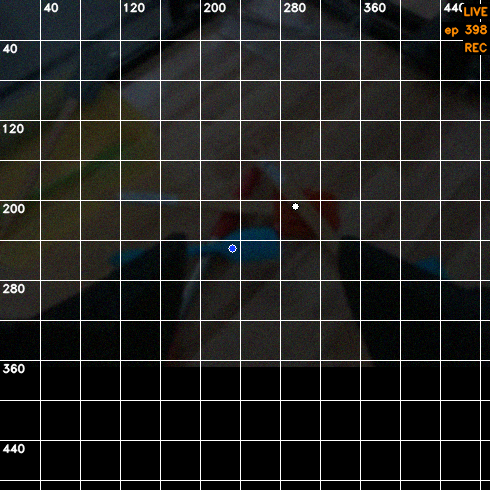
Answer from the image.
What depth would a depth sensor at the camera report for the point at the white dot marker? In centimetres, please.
about 41.8 cm
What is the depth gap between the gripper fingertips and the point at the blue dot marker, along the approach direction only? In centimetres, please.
about 24.8 cm
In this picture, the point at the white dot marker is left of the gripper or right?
right
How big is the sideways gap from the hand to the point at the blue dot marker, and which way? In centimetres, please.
left by 0.7 cm
